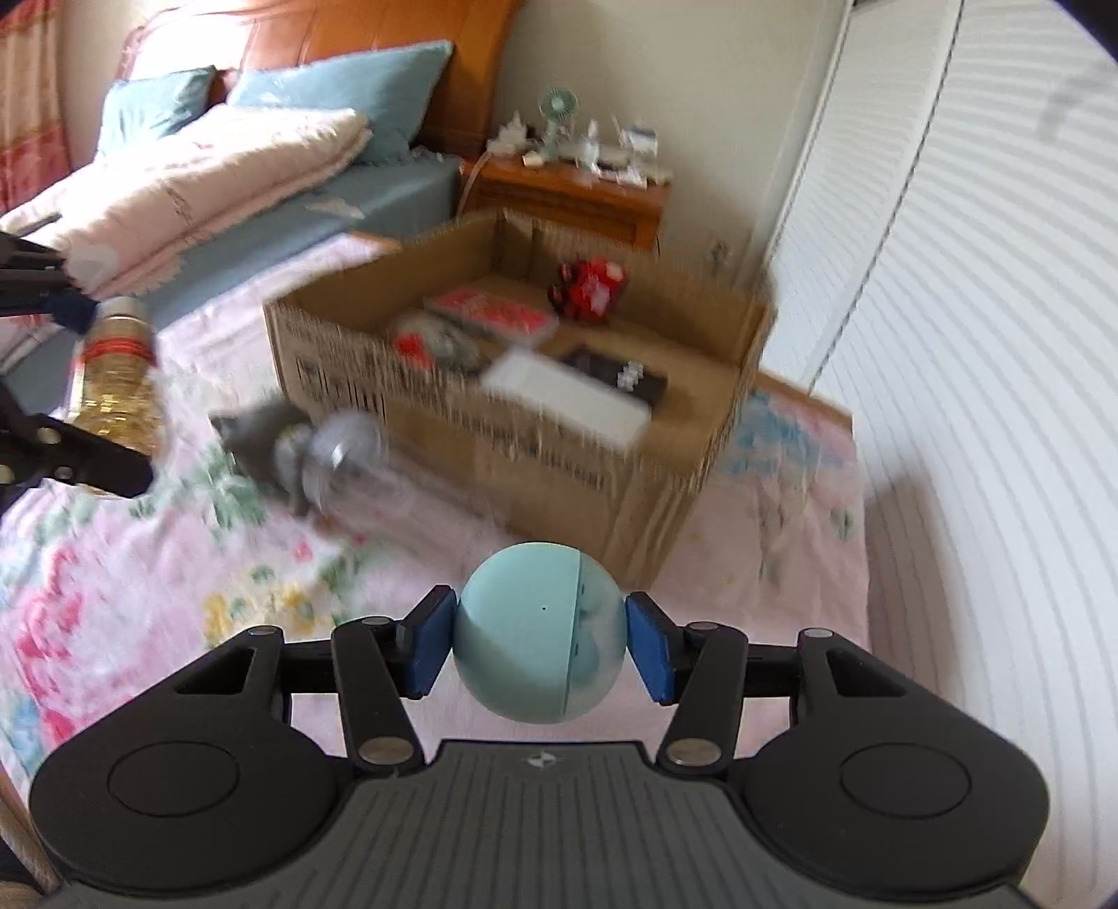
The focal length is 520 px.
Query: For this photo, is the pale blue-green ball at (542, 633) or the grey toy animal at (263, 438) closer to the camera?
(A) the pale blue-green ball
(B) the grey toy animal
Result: A
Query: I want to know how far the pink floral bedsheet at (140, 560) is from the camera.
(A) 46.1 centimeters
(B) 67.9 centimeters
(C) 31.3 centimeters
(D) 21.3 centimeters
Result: D
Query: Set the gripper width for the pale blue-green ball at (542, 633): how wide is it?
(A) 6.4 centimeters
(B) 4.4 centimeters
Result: B
